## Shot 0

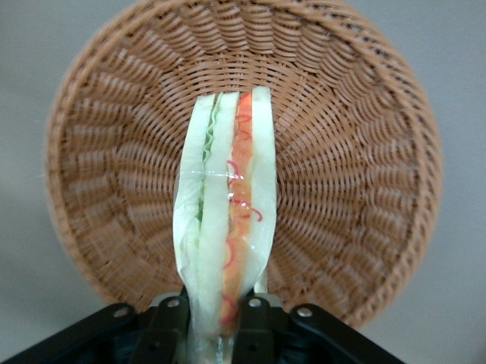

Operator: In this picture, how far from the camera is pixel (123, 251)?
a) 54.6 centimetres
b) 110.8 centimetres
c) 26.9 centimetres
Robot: c
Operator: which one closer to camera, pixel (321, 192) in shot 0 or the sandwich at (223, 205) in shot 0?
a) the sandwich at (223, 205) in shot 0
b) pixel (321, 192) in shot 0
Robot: a
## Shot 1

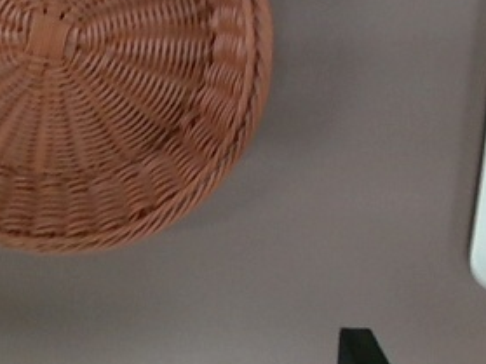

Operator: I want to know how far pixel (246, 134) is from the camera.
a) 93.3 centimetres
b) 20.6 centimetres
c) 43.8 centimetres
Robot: c
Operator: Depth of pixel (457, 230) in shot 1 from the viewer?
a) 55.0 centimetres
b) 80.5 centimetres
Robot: a
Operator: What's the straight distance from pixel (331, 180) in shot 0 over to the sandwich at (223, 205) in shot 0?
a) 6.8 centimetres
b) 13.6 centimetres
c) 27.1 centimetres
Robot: b
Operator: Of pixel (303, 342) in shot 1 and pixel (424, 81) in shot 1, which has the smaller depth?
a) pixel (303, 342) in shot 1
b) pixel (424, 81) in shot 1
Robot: b
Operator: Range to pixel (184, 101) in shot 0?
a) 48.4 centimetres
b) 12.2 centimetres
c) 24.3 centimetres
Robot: c
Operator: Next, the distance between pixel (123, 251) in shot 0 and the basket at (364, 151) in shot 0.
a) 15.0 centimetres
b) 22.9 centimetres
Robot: b
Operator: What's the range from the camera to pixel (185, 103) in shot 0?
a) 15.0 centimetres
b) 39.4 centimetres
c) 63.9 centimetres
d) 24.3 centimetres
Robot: d
